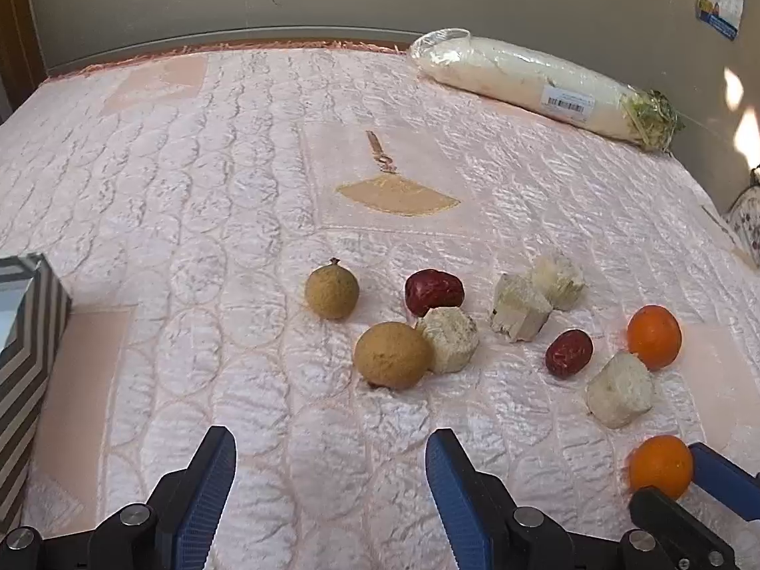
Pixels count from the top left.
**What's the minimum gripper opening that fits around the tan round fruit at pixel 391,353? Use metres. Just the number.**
0.028

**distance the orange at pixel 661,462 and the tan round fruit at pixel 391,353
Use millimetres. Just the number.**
128

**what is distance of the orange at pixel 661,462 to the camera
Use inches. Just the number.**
4.9

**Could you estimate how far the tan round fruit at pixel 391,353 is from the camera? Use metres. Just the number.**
0.150

